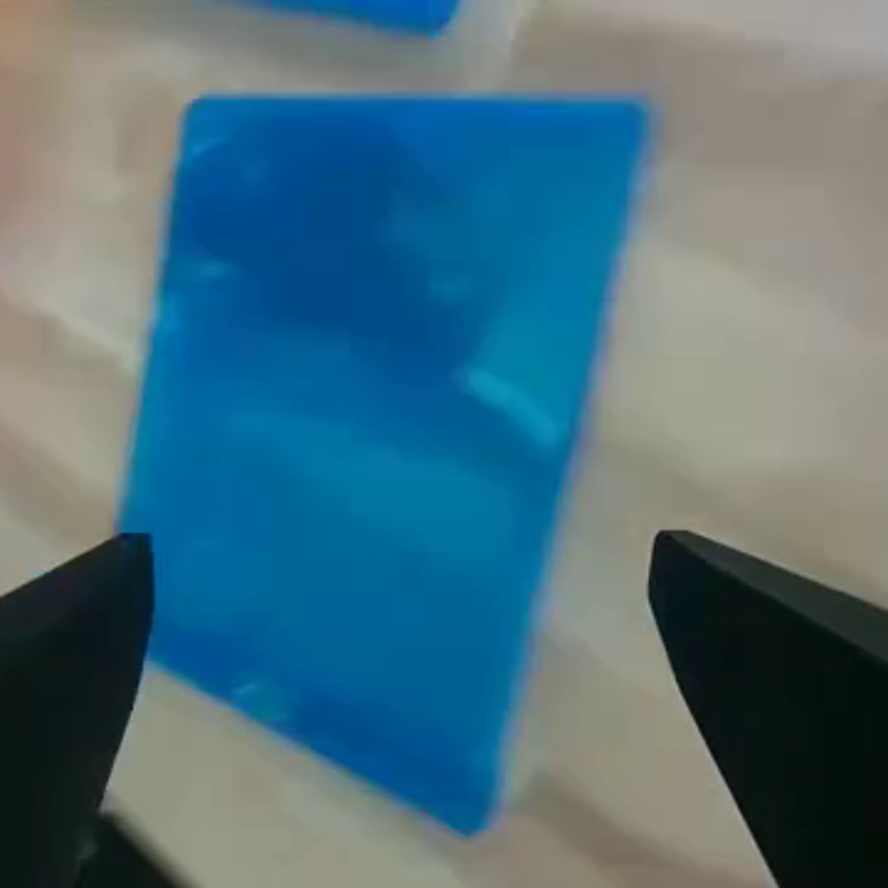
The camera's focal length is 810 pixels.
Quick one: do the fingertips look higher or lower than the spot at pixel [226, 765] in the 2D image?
higher

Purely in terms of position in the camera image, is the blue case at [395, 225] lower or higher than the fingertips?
higher

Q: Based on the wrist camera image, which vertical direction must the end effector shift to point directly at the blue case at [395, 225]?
up

